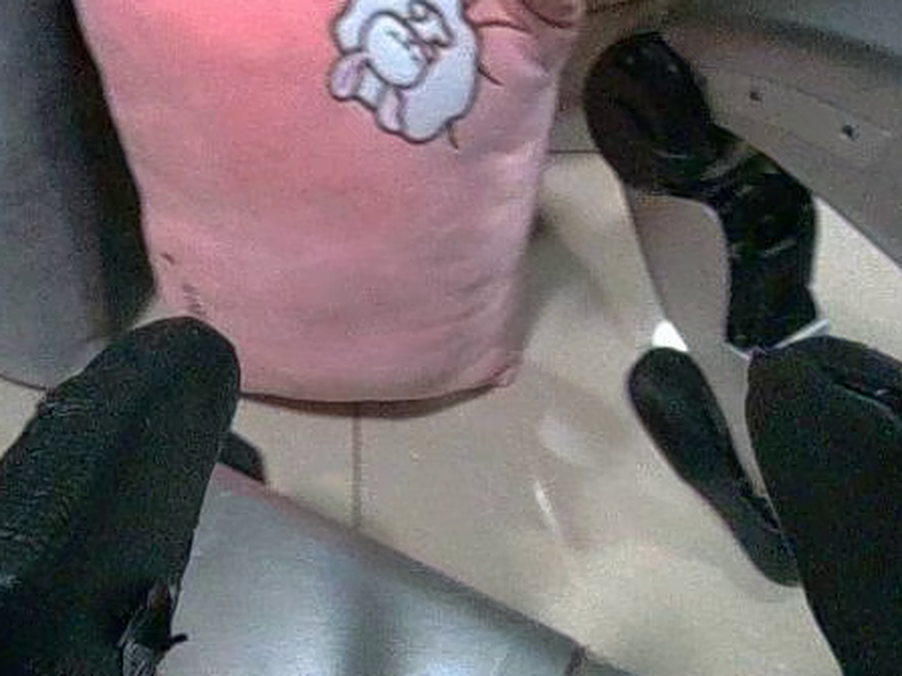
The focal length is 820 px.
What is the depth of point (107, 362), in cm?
8.6
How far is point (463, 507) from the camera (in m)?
0.637
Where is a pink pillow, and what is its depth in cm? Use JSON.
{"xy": [331, 101], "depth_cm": 39.6}
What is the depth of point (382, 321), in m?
0.505
